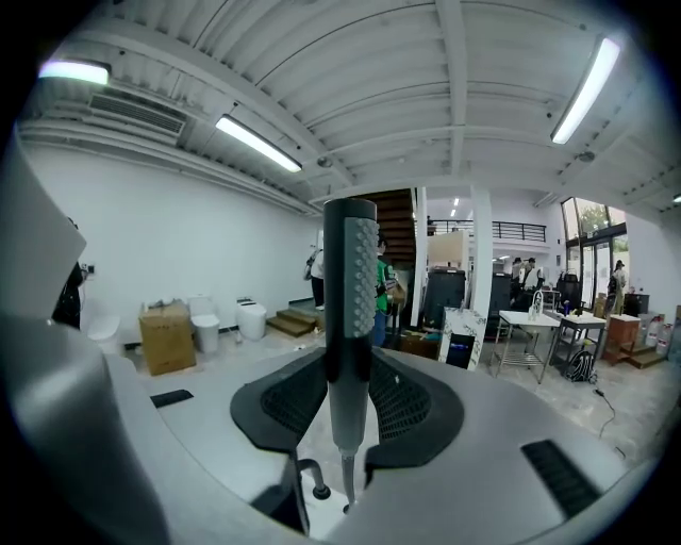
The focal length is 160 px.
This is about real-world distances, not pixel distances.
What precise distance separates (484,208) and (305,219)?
12.614 feet

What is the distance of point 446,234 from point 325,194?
292.7 centimetres

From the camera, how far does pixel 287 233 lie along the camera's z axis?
3602 mm

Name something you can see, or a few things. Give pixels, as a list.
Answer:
- grey wand (350,287)

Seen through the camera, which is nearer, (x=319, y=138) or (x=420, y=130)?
(x=420, y=130)

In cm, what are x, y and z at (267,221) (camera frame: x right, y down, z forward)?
(-164.5, -99.6, 307.9)

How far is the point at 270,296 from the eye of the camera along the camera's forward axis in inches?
128.21

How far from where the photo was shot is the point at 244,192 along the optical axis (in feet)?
8.33

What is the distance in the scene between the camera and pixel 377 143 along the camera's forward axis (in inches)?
70.53

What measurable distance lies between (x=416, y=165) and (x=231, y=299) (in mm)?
3830

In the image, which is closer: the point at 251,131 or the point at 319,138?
the point at 251,131

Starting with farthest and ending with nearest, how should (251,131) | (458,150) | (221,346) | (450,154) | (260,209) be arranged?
(260,209) → (221,346) → (450,154) → (458,150) → (251,131)

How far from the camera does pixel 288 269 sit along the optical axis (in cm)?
369.7

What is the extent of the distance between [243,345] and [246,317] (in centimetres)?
45.2

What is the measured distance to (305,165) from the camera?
238.7 cm

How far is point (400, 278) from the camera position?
241.9cm

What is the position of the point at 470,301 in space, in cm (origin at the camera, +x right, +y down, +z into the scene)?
(174.1, 45.1, 189.6)

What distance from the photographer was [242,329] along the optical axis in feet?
7.81
